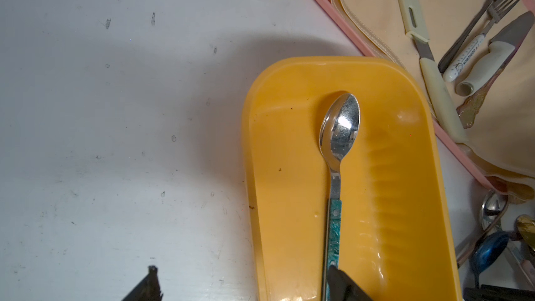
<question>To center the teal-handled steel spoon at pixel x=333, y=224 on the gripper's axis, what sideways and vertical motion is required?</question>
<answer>9.0 centimetres right, 6.0 centimetres down</answer>
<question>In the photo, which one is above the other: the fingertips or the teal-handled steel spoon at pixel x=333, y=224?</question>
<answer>the teal-handled steel spoon at pixel x=333, y=224</answer>
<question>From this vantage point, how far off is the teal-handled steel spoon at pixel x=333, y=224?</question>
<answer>approx. 20.9 centimetres</answer>
